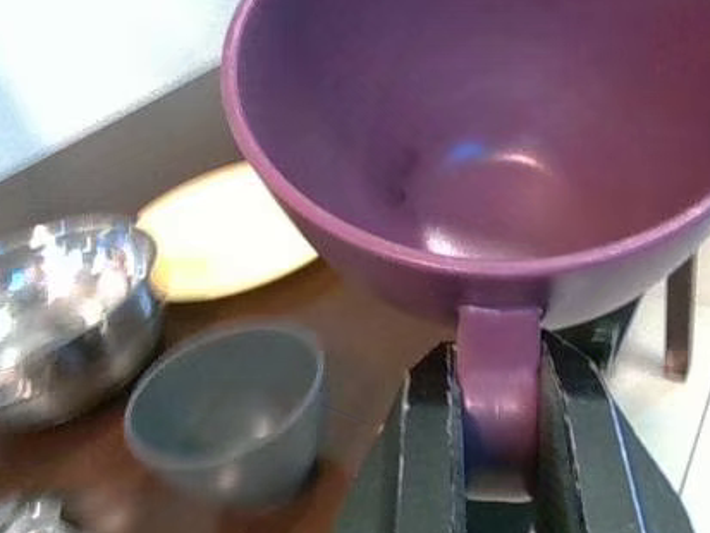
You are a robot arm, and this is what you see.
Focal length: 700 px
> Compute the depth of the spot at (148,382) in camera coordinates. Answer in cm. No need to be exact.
38 centimetres
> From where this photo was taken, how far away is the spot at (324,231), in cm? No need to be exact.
10 centimetres
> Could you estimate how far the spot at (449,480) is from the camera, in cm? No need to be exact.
8 centimetres
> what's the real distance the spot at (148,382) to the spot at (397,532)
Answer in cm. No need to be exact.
33 centimetres
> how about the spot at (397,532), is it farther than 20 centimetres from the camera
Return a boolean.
False
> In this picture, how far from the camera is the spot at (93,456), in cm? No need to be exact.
43 centimetres
